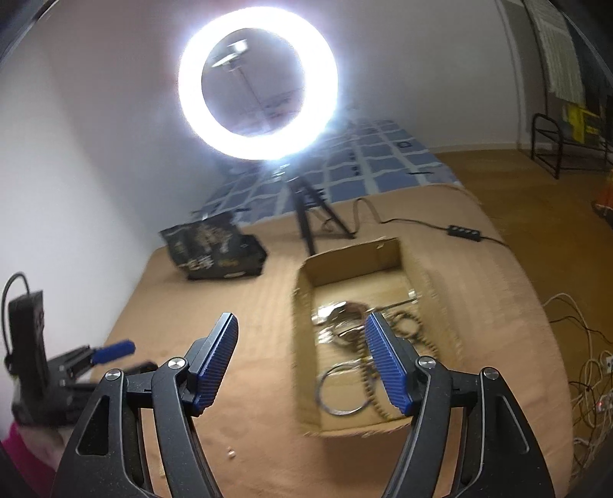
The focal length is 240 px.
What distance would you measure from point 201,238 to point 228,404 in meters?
0.331

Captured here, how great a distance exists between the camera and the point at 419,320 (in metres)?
0.284

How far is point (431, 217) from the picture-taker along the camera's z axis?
0.442 metres

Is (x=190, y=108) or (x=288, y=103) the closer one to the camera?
(x=288, y=103)

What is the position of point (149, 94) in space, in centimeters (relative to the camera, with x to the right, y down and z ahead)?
(-65.4, -69.2, 67.8)

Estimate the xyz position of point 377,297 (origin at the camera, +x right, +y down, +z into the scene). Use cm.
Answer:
(11.5, 6.5, 34.1)

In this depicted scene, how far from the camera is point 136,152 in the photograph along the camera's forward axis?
660 mm

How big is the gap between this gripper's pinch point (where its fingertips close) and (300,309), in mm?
196

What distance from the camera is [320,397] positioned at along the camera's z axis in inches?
9.86

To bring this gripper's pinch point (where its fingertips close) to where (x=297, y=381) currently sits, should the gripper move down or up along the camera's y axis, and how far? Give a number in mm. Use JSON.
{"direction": "down", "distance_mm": 101}

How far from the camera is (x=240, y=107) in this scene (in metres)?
0.309

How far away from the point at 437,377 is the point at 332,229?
1.539 ft

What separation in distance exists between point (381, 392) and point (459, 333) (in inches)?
5.19

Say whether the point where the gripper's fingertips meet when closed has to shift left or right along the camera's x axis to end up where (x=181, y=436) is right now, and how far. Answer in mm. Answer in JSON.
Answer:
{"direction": "left", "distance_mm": 33}

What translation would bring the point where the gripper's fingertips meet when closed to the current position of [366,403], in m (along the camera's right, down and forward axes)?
(0.074, 0.136, 0.097)

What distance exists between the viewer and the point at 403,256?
1.129 ft

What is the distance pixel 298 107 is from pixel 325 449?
0.443m

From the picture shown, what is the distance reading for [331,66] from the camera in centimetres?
22.8

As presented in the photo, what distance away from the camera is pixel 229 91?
0.962 ft

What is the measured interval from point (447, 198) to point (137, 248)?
0.932 metres

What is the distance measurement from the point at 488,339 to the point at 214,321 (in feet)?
1.507

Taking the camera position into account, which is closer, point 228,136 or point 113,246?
point 228,136

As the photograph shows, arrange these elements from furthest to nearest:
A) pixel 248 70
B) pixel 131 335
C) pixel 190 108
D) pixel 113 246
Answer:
pixel 113 246 → pixel 131 335 → pixel 190 108 → pixel 248 70

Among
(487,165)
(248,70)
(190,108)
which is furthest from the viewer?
(487,165)

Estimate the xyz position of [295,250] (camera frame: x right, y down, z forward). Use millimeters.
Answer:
(-12, -9, 509)

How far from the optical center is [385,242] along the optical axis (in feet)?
1.136

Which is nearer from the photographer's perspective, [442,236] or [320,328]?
[320,328]
